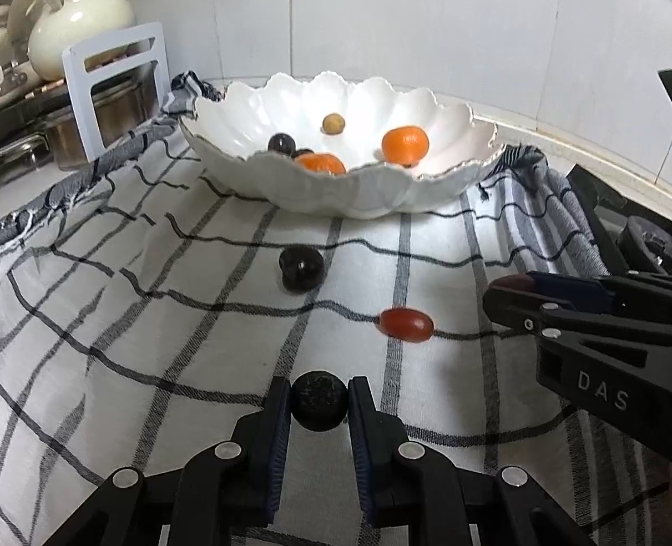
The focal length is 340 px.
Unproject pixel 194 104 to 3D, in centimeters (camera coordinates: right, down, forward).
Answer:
(-13.2, -16.5, 27.9)

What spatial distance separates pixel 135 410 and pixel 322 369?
3.88 inches

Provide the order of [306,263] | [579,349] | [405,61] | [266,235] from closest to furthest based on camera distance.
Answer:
[579,349], [306,263], [266,235], [405,61]

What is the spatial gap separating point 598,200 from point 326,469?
319 millimetres

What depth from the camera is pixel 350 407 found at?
4.05 inches

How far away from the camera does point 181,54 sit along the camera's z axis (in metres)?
0.398

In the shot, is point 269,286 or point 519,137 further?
point 519,137

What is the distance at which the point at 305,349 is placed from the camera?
17.2 centimetres

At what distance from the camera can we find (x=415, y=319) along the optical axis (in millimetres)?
177

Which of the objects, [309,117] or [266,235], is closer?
[266,235]

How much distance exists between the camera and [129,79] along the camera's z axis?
0.340 m

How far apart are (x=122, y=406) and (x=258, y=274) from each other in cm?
11.6

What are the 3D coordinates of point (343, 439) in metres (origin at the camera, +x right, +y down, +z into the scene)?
(0.004, 0.074, 0.140)

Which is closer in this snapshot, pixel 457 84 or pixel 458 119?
pixel 458 119

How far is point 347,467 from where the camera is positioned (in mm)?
130

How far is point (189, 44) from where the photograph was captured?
1.265 feet

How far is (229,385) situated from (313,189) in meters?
0.122

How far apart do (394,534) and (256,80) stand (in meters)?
0.514

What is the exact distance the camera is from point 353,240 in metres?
0.237

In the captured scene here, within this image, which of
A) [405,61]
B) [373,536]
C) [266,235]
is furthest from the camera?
[405,61]

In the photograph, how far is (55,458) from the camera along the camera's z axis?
10.7 cm

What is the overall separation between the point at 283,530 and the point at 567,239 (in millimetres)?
262

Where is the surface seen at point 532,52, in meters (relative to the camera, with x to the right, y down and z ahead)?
(0.254, -0.287, 0.316)
